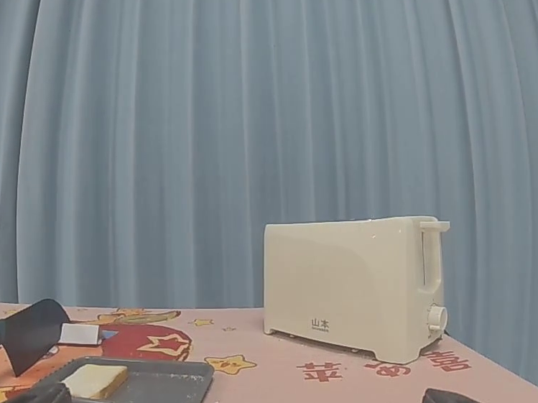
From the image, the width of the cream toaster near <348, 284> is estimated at 15cm.
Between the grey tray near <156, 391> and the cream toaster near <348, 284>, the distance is 24cm.
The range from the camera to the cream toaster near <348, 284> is 42cm.
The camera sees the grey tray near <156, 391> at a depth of 32cm.
